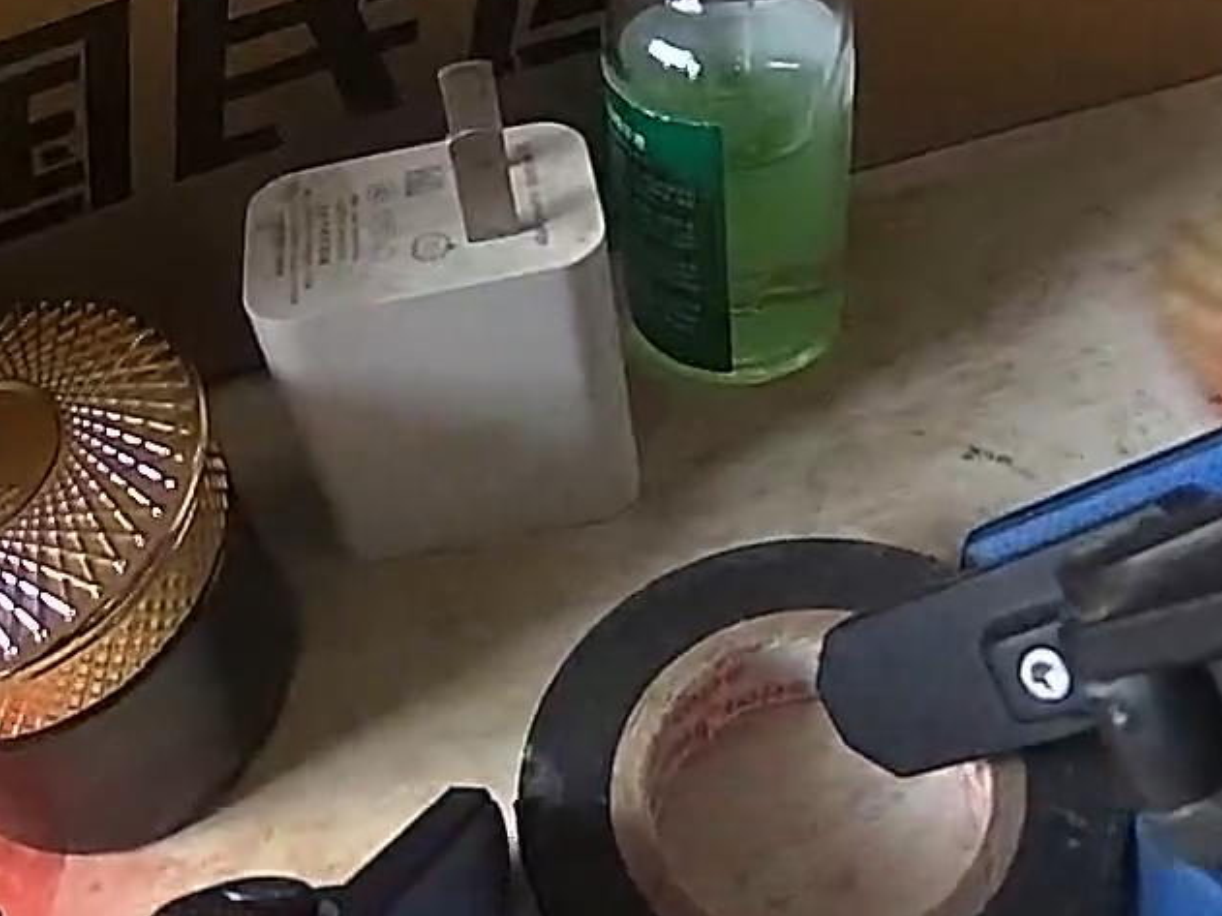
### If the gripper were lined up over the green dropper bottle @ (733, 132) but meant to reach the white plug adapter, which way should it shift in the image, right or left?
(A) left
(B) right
(A)

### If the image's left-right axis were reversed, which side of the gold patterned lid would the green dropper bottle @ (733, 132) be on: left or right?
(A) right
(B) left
(B)

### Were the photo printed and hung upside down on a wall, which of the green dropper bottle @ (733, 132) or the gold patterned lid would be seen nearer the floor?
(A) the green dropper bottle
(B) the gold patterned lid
(A)

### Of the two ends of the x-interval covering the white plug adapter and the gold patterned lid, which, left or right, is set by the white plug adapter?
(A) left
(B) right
(B)

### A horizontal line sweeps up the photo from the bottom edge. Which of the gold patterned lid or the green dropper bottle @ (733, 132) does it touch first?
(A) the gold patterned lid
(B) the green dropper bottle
(A)

